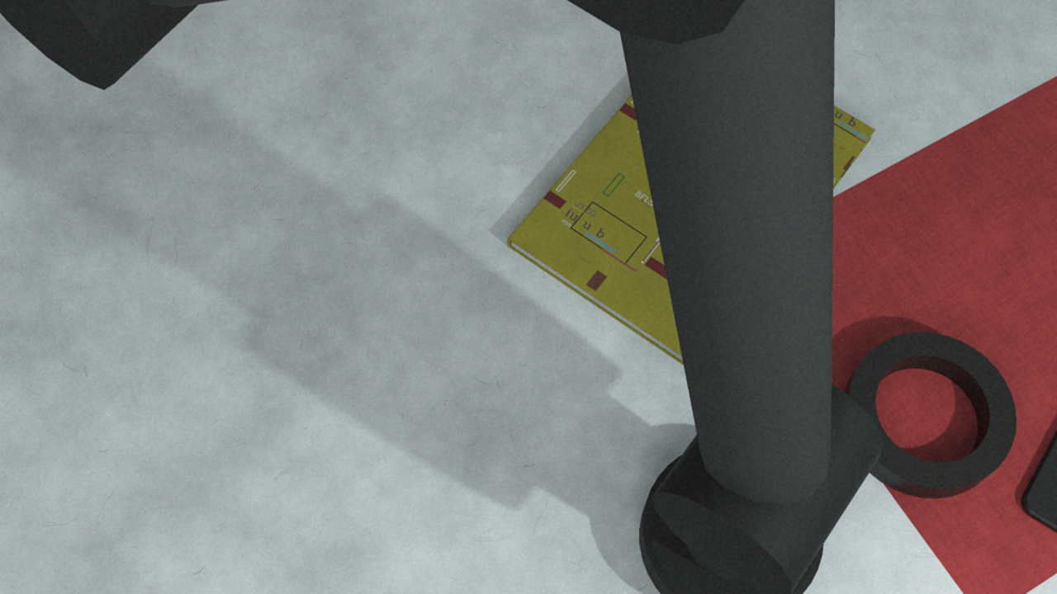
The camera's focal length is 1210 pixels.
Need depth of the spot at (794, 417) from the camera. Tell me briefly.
Somewhere near 542 millimeters.
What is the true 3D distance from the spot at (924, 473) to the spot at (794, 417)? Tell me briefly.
Roughly 292 millimeters.
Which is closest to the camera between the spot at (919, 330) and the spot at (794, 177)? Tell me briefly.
The spot at (794, 177) sits closer.
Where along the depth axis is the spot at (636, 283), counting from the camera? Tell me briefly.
Depth: 862 millimeters.
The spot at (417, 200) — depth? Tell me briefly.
Its depth is about 904 millimeters.
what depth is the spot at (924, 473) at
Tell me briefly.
It's about 791 millimeters away.
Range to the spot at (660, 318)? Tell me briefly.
That's 850 millimeters.
